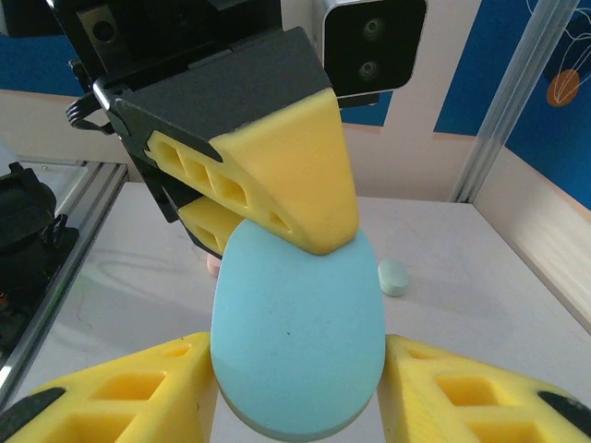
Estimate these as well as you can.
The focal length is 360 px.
[request] The spot at pixel x=416, y=318 to the spot at pixel x=471, y=245, how far (centimetres)?
[reply] It's about 24.1cm.
[request] closer one? the spot at pixel x=471, y=245 / the spot at pixel x=139, y=140
[reply] The spot at pixel x=139, y=140 is closer.
[request] 20cm — is the spot at pixel x=230, y=306 closer than that to the camera?
[reply] yes
[request] If I'm looking through this camera, how far away is the spot at pixel x=416, y=318 (centimetres)?
[reply] Roughly 48.7cm.
[request] How much distance lies between the spot at pixel x=467, y=273 and the spot at pixel x=332, y=336, point to point (centimetres)?
[reply] Looks like 57.5cm.
[request] does the spot at pixel x=590, y=216 sit closer to the lens than the spot at pixel x=332, y=336 does
[reply] no
[request] Can you tell how far the spot at pixel x=467, y=273 is from the camera (centimetres)?
[reply] Looks like 58.0cm.
